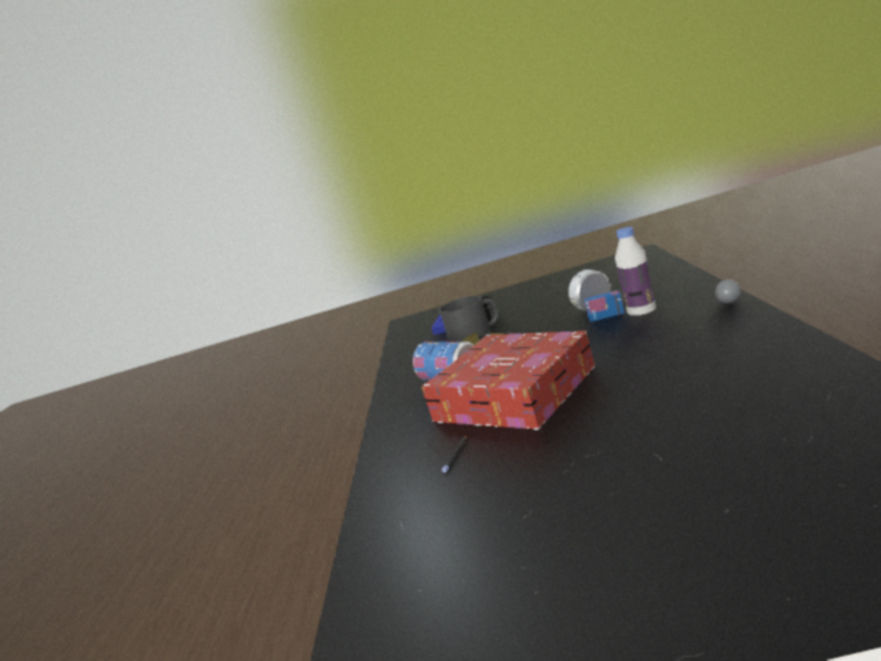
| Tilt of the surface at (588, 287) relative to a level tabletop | 89 degrees |
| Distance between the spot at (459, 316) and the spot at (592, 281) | 0.282 m |
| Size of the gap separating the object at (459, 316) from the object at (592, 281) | 0.157 m |
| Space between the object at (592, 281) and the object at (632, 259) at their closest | 0.055 m |
